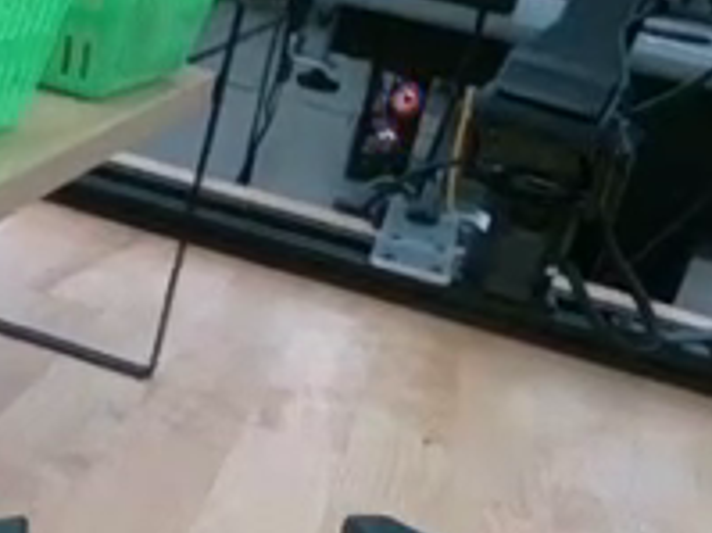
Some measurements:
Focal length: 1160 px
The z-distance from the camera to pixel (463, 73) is 1.205m.
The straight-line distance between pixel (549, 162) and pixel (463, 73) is 0.510m.
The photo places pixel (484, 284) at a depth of 0.735m.
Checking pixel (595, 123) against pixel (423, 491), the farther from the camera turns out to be pixel (595, 123).
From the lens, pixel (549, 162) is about 0.712m away.
